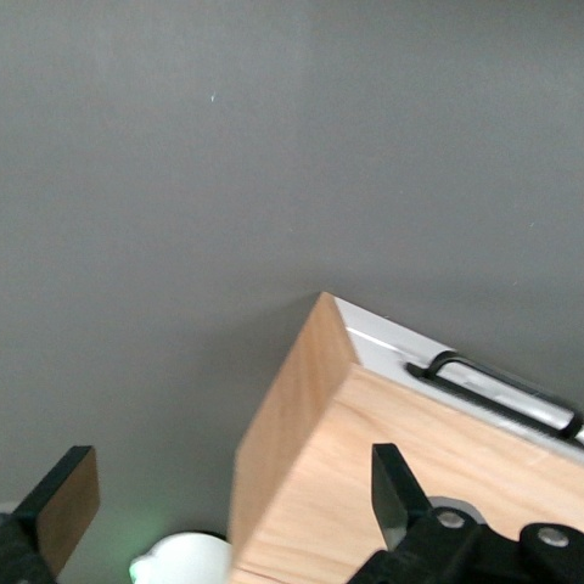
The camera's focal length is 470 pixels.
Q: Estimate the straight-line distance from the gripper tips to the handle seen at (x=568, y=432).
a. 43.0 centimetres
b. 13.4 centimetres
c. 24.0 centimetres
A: a. 43.0 centimetres
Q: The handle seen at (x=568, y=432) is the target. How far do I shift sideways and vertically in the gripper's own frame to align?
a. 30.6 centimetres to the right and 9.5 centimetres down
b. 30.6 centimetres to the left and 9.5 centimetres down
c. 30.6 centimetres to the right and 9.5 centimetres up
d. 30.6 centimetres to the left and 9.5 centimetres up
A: a. 30.6 centimetres to the right and 9.5 centimetres down
